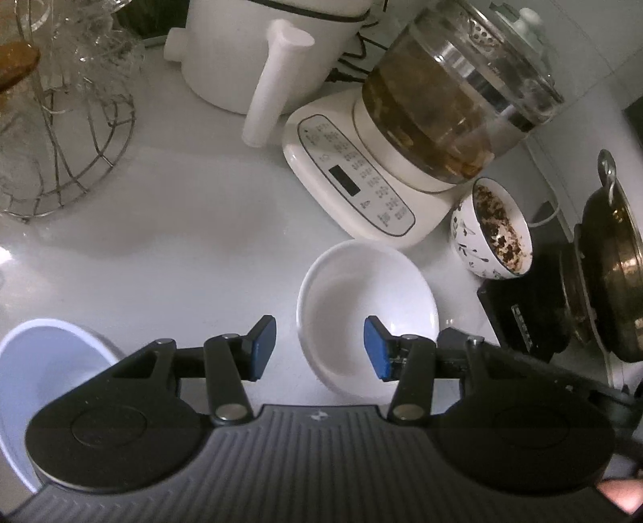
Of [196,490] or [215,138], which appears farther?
[215,138]

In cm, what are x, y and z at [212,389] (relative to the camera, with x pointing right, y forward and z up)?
(-2.9, 7.0, -3.6)

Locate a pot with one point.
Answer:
[615, 262]

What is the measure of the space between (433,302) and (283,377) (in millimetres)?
132

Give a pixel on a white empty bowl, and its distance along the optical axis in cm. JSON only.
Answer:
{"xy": [361, 293], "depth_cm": 25.3}

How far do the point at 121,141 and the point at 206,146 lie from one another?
0.083 meters

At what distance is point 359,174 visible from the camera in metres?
0.263

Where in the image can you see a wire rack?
(68, 133)

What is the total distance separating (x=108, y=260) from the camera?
185mm

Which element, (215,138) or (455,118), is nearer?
(455,118)

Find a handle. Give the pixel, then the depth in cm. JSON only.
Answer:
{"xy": [273, 60], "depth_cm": 16.9}

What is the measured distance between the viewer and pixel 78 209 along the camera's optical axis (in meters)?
0.183

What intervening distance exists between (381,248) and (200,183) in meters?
0.159

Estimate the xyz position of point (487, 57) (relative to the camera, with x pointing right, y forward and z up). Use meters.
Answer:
(0.118, 0.158, 0.140)

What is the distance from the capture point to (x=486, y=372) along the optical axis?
0.241 feet

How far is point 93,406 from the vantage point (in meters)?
0.050

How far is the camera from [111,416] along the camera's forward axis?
48 millimetres

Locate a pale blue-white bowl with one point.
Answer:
[44, 362]

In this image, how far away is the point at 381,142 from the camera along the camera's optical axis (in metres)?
0.262

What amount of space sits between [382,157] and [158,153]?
0.206 meters

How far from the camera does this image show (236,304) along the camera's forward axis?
21.7cm

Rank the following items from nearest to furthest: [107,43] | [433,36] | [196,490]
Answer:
1. [196,490]
2. [107,43]
3. [433,36]
